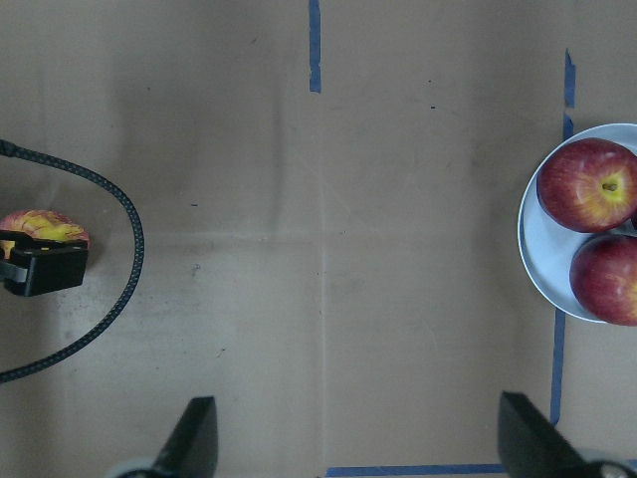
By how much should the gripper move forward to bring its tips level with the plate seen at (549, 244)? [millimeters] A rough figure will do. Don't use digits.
two hundred seventy-eight millimetres
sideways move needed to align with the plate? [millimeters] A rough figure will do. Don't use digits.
two hundred millimetres right
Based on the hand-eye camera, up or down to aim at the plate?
up
